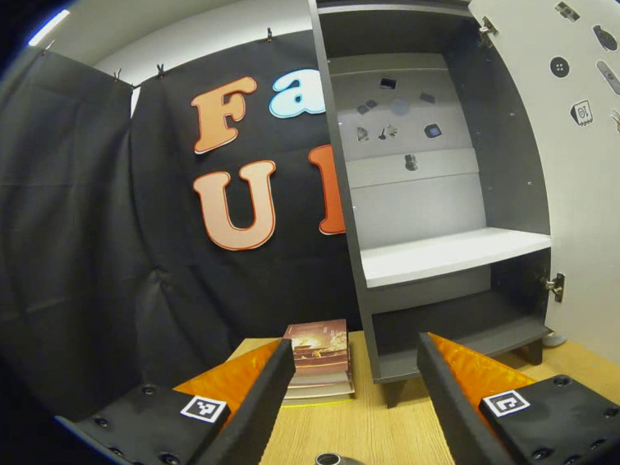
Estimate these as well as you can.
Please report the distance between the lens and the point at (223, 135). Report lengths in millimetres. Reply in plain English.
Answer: From where the picture was taken, the point at (223, 135) is about 876 millimetres away.
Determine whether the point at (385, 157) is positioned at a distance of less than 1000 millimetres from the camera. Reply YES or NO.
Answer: YES
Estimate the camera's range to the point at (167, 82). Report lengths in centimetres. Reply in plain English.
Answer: The depth of the point at (167, 82) is 88 centimetres.
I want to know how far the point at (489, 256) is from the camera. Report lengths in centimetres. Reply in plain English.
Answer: The point at (489, 256) is at a depth of 33 centimetres.
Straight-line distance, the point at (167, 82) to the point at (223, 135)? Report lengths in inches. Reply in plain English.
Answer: Measured in 3D, the distance from the point at (167, 82) to the point at (223, 135) is 20 inches.
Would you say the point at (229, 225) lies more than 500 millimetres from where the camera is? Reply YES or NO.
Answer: YES
